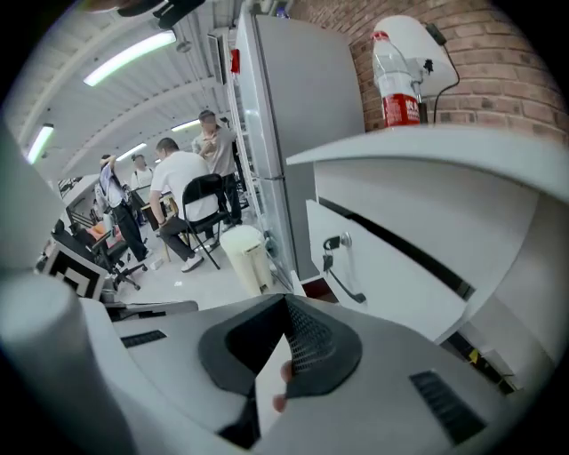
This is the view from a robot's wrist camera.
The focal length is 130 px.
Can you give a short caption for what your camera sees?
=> Gripper near a white cabinet in a busy workspace
How far away from the viewer does the point at (208, 283) sit?
=> 93.7 centimeters or so.
Find the depth of the spot at (332, 243).
=> Approximately 16.5 centimeters.
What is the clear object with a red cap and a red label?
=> A plastic bottle
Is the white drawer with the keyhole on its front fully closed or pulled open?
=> It is pulled open.
What's the spatial distance between the spot at (332, 243) and the point at (283, 249)?
=> Estimated: 53.5 centimeters.
